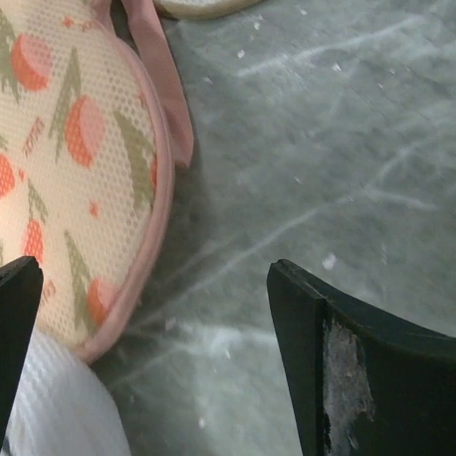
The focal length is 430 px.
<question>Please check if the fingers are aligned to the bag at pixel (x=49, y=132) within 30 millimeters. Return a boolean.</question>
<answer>false</answer>
